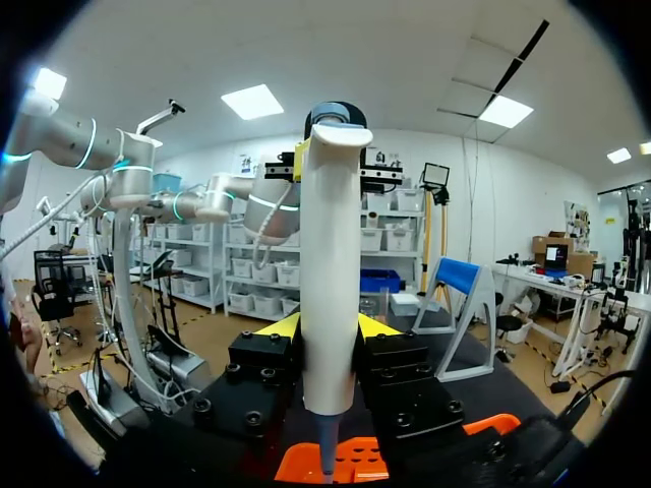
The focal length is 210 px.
| farther from camera (point x=492, y=301 vs point x=417, y=264) | point x=417, y=264 |
| point x=252, y=148 camera depth (m) | 3.02 |
| which nearer point x=486, y=156 vs point x=193, y=185 | point x=486, y=156 |
| point x=440, y=368 distance from lens (m) | 0.36 |
| point x=248, y=320 camera distance (m) | 2.41 |
| Euclidean point x=193, y=185–point x=486, y=156 (m) | 4.87 |
| Euclidean point x=440, y=368–point x=417, y=264 (m) | 2.33 |
